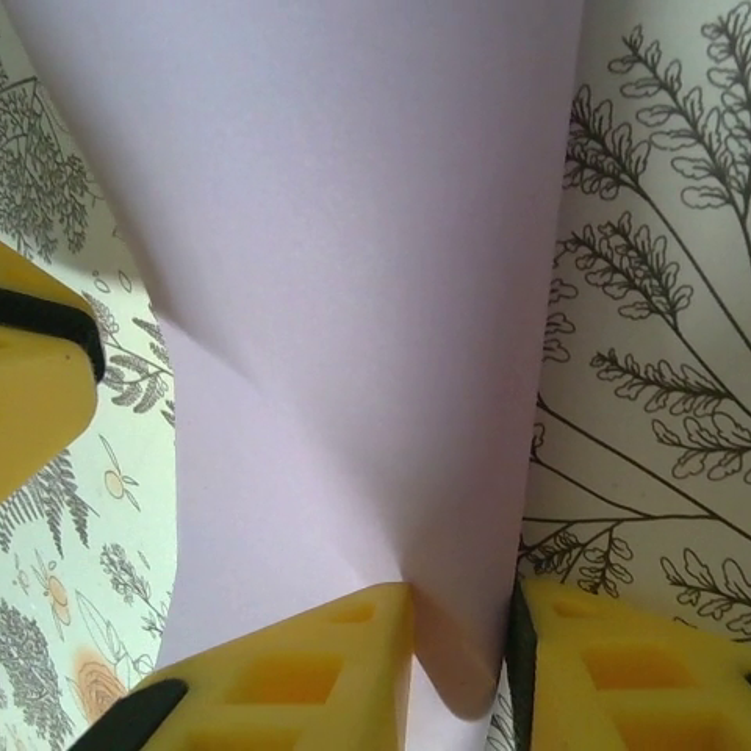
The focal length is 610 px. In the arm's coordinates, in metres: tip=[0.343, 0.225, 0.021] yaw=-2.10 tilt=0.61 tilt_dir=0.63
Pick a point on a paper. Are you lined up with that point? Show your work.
Paper: at (340, 282)
Where the gripper would land if lowered straight down: (470, 600)
Offset right in the image ~ -0.025 m
Offset up in the image ~ 0.049 m
Image right, in the arm's axes = (cos(yaw), sin(yaw)) = (cos(-2.10), sin(-2.10)) = (-0.505, -0.863)
Image up, in the arm's axes = (-sin(yaw), cos(yaw)) = (0.863, -0.505)
Move = offset right * image right + offset up * image up = -0.025 * (-0.505, -0.863) + 0.049 * (0.863, -0.505) = (0.055, -0.003) m
Goal = tip + move = (0.343, 0.225) + (0.055, -0.003) = (0.398, 0.222) m
Length of the move = sqrt(0.055**2 + (-0.003)**2) = 0.055 m
Lined up (within 0.02 m)? 0.055 >= 0.02, so no
